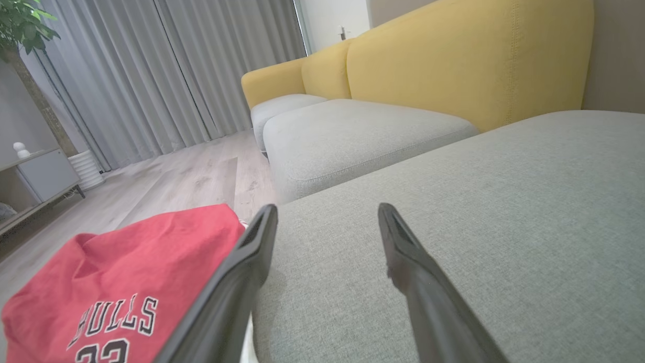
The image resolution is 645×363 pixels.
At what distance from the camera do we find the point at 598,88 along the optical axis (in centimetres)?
67.2

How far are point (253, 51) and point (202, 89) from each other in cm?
79.9

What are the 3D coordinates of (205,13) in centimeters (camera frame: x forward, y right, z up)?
(302.6, -136.9, 196.8)

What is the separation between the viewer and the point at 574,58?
0.637m

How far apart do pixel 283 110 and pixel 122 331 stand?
1665 mm

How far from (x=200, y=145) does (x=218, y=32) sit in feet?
4.526

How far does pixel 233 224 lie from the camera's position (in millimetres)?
245

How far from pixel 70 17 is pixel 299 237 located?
157.31 inches

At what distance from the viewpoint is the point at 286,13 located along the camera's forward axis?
3.282 metres

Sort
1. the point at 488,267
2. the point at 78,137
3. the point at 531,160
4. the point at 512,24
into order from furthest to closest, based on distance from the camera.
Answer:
the point at 78,137 → the point at 512,24 → the point at 531,160 → the point at 488,267

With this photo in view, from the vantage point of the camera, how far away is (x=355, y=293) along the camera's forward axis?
217 mm

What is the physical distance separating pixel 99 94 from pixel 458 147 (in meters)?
3.881

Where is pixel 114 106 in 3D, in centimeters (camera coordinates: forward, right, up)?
(302.9, -246.0, 89.5)

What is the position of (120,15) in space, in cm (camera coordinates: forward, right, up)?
(279.9, -222.3, 182.6)

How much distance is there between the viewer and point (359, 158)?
0.633 m

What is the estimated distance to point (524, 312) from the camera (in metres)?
0.170

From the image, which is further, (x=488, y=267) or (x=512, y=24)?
(x=512, y=24)

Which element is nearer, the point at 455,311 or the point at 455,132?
the point at 455,311

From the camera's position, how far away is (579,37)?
2.028ft

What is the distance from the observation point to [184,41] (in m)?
3.053

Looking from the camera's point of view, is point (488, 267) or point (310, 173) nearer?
point (488, 267)

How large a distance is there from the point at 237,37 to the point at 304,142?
121.40 inches

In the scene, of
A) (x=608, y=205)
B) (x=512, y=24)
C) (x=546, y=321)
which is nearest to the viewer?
(x=546, y=321)
